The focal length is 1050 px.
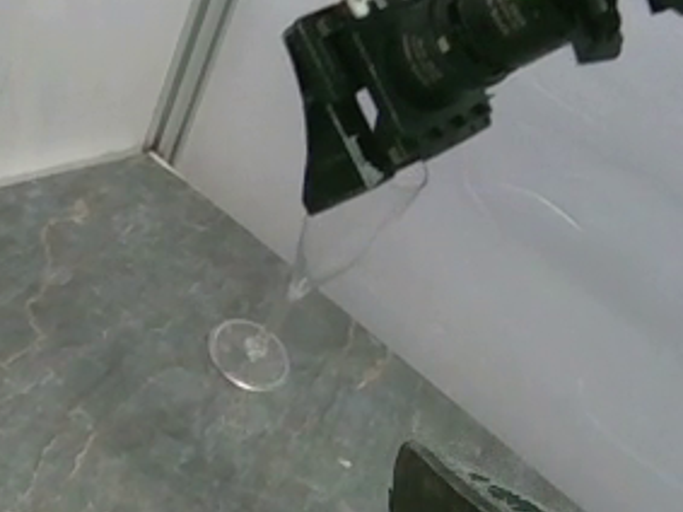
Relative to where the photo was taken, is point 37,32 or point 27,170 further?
point 27,170

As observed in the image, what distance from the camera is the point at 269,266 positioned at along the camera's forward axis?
0.938 m

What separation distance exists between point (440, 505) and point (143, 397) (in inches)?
24.78

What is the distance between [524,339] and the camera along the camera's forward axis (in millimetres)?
892

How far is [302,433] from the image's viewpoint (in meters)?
0.780

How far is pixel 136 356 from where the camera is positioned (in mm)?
771

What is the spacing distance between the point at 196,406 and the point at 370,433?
0.462 ft

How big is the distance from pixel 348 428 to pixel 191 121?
39.0cm

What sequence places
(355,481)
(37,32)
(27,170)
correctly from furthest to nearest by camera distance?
(27,170), (37,32), (355,481)

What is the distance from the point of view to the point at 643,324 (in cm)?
83.4

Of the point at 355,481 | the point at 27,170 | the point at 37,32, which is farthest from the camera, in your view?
the point at 27,170

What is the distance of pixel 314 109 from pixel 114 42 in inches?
15.41

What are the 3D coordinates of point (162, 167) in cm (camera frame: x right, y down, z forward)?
(-17.3, -8.5, 100.4)

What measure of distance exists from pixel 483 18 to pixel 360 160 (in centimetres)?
10.3

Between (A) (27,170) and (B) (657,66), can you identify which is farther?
(A) (27,170)

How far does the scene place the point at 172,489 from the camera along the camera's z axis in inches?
26.73

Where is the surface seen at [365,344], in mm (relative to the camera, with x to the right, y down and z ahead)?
(17, 75, 906)

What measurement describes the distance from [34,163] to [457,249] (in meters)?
0.374

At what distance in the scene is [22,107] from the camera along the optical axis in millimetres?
878

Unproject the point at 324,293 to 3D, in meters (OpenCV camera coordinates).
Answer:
(-0.019, 0.035, 0.988)

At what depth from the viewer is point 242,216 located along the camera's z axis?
1.035 metres

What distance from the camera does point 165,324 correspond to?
815 mm

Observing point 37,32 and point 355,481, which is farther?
point 37,32
